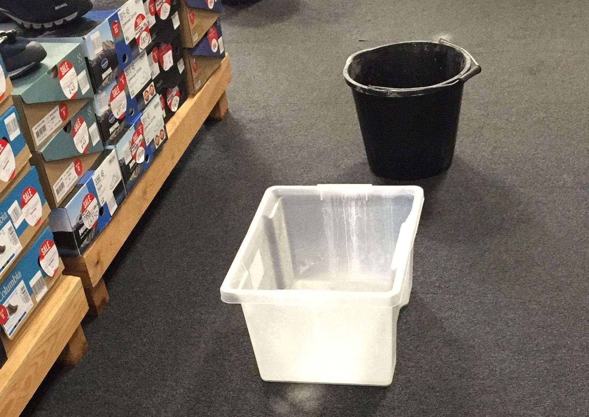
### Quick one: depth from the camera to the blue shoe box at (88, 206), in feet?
Approximately 7.3 feet.

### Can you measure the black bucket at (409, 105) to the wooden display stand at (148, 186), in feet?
About 2.2 feet, straight-line.

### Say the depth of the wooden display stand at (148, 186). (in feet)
8.3 feet.

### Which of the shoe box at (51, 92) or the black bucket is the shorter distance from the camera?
Going with the shoe box.

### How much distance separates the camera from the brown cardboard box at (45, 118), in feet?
It's about 6.8 feet away.

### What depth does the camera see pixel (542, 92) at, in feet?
About 10.1 feet from the camera.

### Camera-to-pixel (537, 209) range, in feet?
Its depth is about 8.3 feet.

